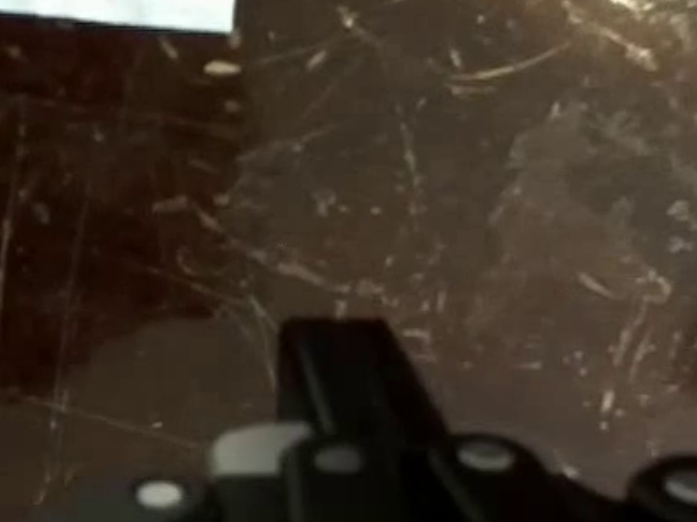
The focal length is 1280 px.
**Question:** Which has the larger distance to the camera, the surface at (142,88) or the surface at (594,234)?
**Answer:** The surface at (594,234) is the more distant one.

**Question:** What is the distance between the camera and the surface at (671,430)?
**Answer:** It's about 9.9 inches away.

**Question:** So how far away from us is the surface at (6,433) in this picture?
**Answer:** I'd estimate 8.2 inches.

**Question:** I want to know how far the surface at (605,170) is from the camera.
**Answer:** Estimated at 9.3 inches.

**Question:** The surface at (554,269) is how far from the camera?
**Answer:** It's 9.3 inches away.

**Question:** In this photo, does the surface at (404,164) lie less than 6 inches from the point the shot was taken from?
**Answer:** no

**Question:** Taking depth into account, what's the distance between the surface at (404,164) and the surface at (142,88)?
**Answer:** Roughly 1.9 inches.

